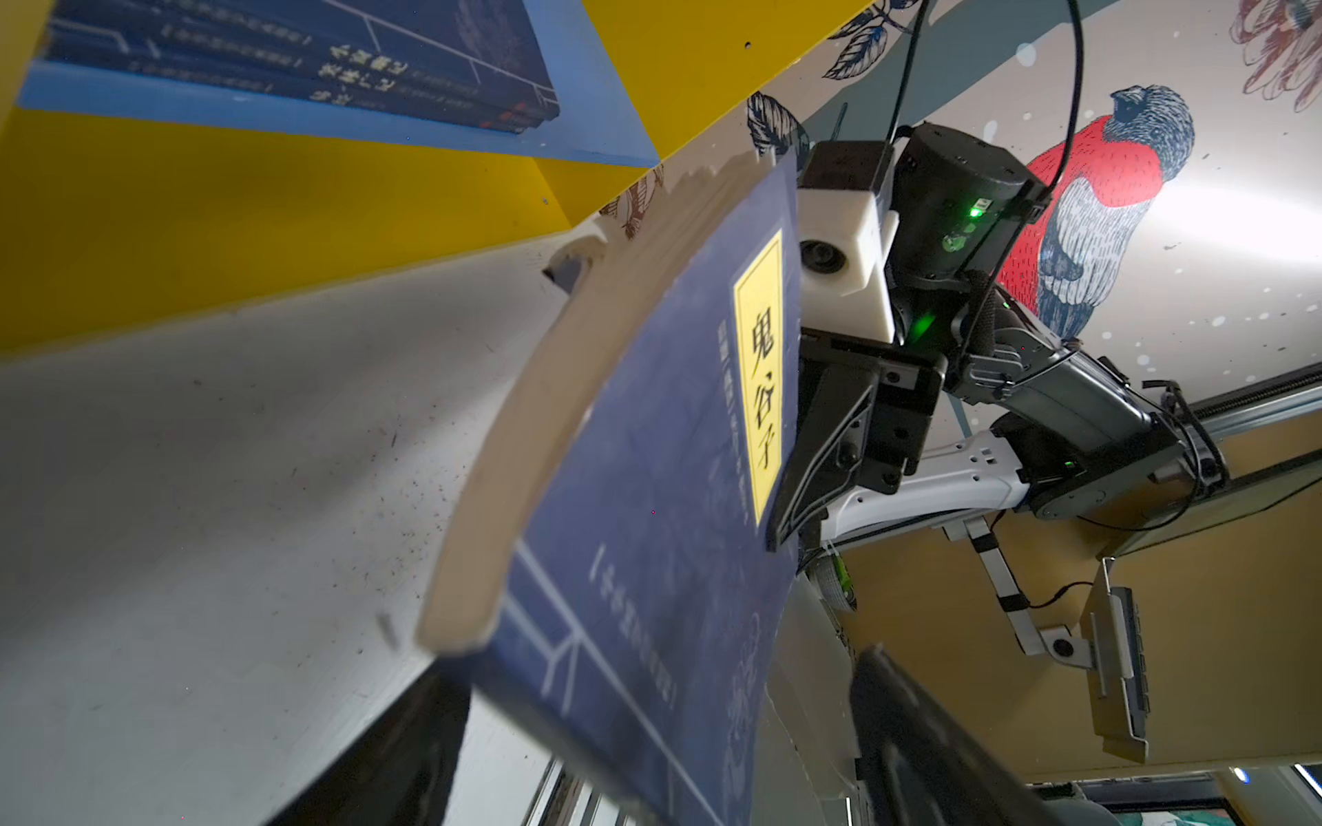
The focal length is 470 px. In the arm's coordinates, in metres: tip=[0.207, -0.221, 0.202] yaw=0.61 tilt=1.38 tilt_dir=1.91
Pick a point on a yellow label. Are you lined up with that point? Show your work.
Yellow label: at (759, 302)
Where the gripper would land, going straight down: (225, 780)
Offset right in the image ≈ -0.015 m (as if seen from straight overhead; perspective puts the point's pixel right of the landing spot)
Offset up in the image ≈ 0.068 m
Image right, in the arm's axes = (cos(yaw), sin(yaw)) = (cos(0.61), sin(0.61)) = (0.820, 0.573)
Image up, in the arm's axes = (-sin(yaw), cos(yaw)) = (-0.573, 0.820)
Move = offset right × image right + offset up × image up = -0.015 × (0.820, 0.573) + 0.068 × (-0.573, 0.820) = (-0.051, 0.047) m
Target = tip + move = (0.207, -0.221) + (-0.051, 0.047) = (0.156, -0.174) m
Distance to move = √((-0.051)² + 0.047²) = 0.069 m
Lined up (within 0.02 m)? 0.069 ≥ 0.02, so no
